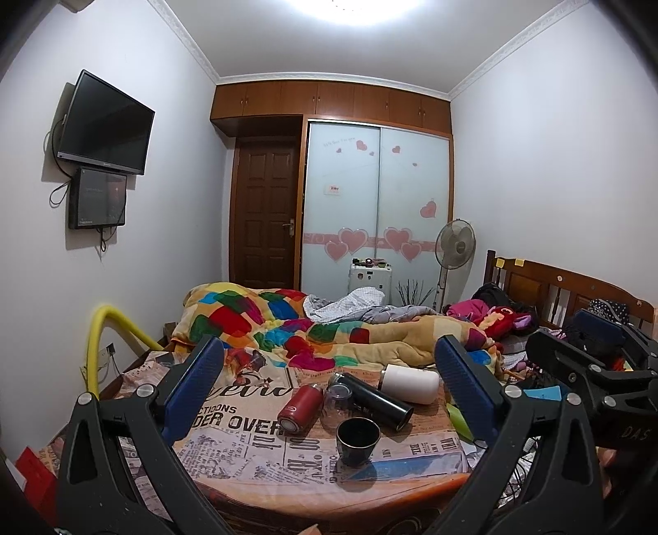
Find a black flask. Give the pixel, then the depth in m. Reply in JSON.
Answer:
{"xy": [370, 401], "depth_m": 0.473}

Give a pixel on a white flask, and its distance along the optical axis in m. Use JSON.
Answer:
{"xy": [406, 384], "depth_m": 0.507}

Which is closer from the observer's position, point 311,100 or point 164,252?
point 164,252

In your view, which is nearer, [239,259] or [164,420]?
[164,420]

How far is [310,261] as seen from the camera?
95.87 inches

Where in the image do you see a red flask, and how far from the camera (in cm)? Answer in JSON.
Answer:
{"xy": [296, 407], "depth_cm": 44.0}

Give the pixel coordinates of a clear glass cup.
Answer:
[337, 405]

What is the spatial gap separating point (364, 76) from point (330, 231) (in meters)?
1.692

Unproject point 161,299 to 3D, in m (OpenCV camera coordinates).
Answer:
(-1.295, 0.266, 1.631)

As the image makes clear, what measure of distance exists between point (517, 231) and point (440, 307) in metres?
1.091

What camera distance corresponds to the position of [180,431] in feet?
0.221

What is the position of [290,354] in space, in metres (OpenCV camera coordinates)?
(-0.151, 0.344, 0.922)

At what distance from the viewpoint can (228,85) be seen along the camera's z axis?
204.3 cm

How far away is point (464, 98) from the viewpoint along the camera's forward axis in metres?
1.856

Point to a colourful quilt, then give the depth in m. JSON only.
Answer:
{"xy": [287, 324], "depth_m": 1.129}

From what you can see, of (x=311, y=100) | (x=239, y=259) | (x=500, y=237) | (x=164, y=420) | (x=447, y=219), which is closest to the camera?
(x=164, y=420)

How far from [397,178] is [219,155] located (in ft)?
6.547

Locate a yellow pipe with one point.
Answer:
(94,343)

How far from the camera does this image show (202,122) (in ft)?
6.485

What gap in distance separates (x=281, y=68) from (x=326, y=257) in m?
2.001

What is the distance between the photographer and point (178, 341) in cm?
89.4

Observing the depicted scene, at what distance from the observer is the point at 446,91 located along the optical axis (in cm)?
206.3

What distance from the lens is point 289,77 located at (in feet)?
6.716
